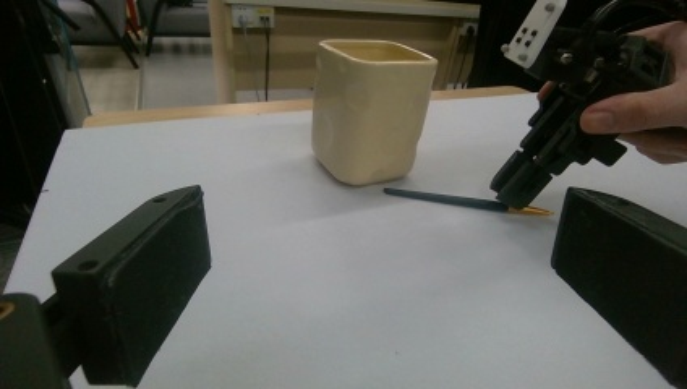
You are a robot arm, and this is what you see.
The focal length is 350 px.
**Figure out the depth difference between pixel column 227, row 133 and the closer pixel column 117, row 172
Round it.**
9 centimeters

**Where along the depth axis is pixel column 172, row 86, counting from the camera? Round it.**
268 centimeters

**dist pixel column 172, row 86 to pixel column 383, row 329? Round it.**
296 centimeters

